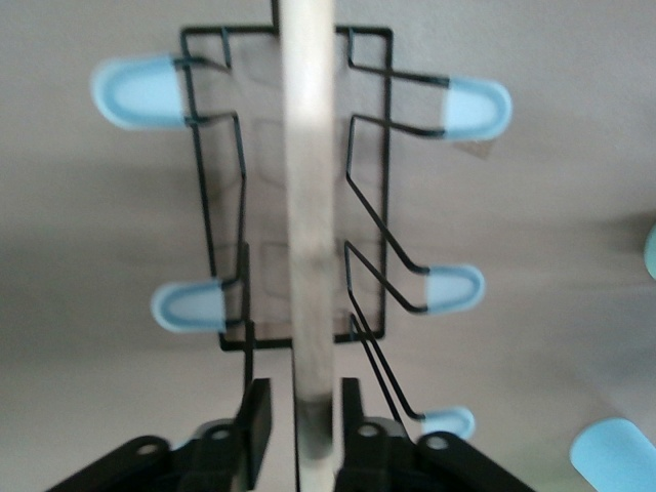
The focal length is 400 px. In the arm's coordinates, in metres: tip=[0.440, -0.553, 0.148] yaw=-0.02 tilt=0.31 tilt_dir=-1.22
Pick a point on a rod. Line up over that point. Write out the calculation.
Rod: pixel (305, 19)
Going straight down, the gripper lands at: (306, 400)
Gap right in the image ~ 0.004 m
Gap up in the image ~ 0.138 m
Image right, in the arm's axes = (cos(yaw), sin(yaw)) = (cos(-0.02), sin(-0.02)) = (1.000, -0.020)
Image up, in the arm's axes = (-sin(yaw), cos(yaw)) = (0.020, 1.000)
Move = gap right * image right + gap up * image up = 0.004 * (1.000, -0.020) + 0.138 * (0.020, 1.000) = (0.007, 0.138) m
Goal = tip + move = (0.440, -0.553) + (0.007, 0.138) = (0.447, -0.415) m
Length of the move = sqrt(0.007**2 + 0.138**2) = 0.138 m
Lined up before the move (within 0.02 m)? 0.138 >= 0.02, so no
